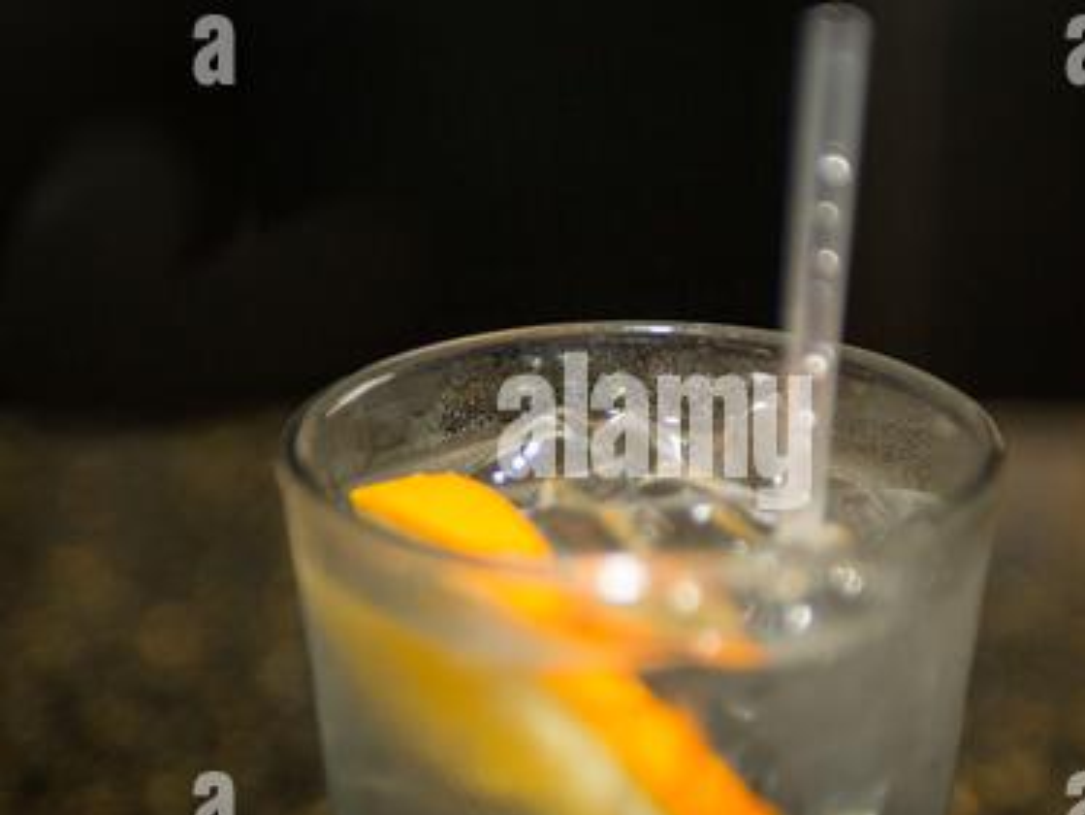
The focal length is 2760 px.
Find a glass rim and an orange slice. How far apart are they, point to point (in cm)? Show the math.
Glass rim: at (621, 327), depth ~ 36.4 cm
Orange slice: at (565, 708), depth ~ 30.7 cm
Offset in the image plane ~ 4.6 cm
Depth offset = 36.4 - 30.7 = 5.7 cm
Straight-line distance = sqrt(offset in the image plane**2 + depth offset**2) = sqrt(4.6**2 + 5.7**2) = 7.3 cm
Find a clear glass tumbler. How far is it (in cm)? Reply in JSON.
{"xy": [641, 627], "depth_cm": 30.1}
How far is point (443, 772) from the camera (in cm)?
31.7
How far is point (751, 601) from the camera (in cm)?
30.1
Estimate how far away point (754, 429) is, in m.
0.361
